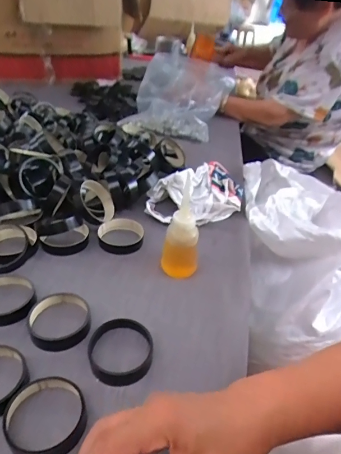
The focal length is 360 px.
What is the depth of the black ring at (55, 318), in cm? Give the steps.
Edges: (27, 322), (91, 322)
Actual size: about 7.2 cm
Size in pixels = 91 - 27 = 64 px
Depth = focal length * actual size / size in pixels = 360 * 7.2 / 64 = 40.5 cm
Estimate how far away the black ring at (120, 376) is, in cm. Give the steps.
Edges: (120, 318), (120, 386)
Actual size: about 7.3 cm
Size in pixels = 386 - 318 = 68 px
Depth = focal length * actual size / size in pixels = 360 * 7.3 / 68 = 38.6 cm
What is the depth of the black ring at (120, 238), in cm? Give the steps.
Edges: (97, 235), (144, 235)
Actual size: about 7.0 cm
Size in pixels = 144 - 97 = 47 px
Depth = focal length * actual size / size in pixels = 360 * 7.0 / 47 = 53.6 cm
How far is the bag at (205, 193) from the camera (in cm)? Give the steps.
Edges: (146, 213), (239, 185)
Actual size: about 17.2 cm
Size in pixels = sqrt((239 - 146)^2 + (213 - 185)^2) = 97 px
Depth = focal length * actual size / size in pixels = 360 * 17.2 / 97 = 63.8 cm
